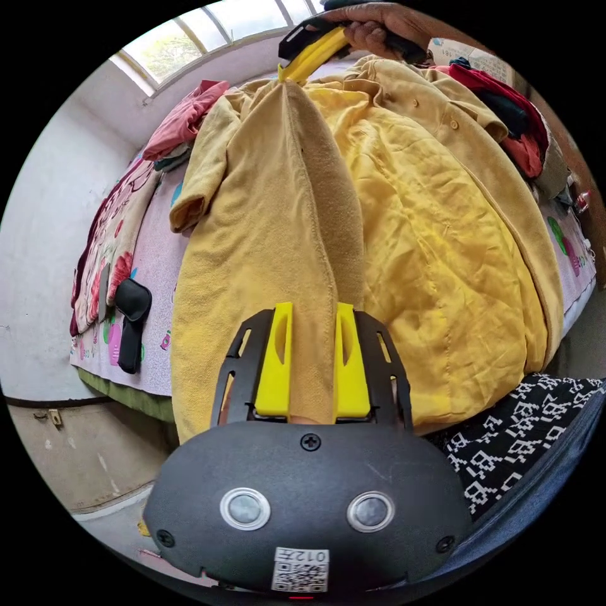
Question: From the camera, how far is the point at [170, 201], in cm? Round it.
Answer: ~32cm

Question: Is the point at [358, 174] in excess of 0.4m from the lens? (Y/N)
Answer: N

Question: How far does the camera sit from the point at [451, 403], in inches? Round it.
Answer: ~5in

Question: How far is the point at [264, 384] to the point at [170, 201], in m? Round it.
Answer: ~0.51m

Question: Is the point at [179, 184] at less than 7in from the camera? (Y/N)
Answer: N

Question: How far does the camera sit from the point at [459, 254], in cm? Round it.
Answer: ~15cm

